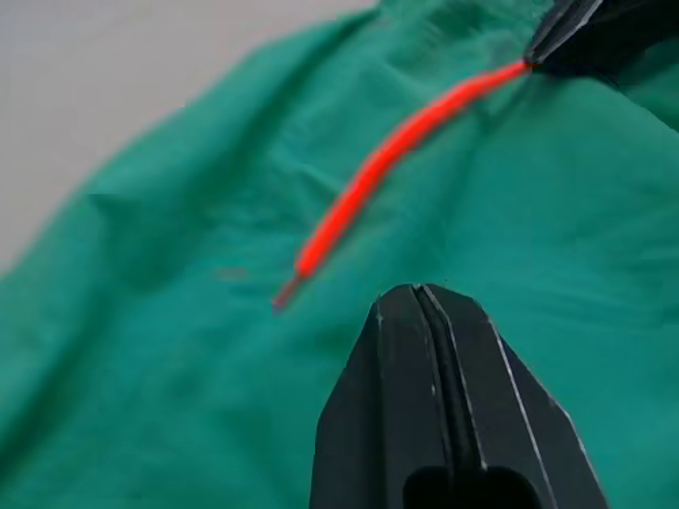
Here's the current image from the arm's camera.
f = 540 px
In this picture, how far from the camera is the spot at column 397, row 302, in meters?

Around 0.081 meters.

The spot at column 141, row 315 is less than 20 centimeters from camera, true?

yes

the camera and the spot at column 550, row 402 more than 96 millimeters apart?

no

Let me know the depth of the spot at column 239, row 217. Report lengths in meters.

About 0.174 meters from the camera.

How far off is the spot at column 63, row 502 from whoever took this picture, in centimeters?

I'd say 11.1 centimeters.

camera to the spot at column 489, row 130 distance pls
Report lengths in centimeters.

17.9 centimeters, roughly.

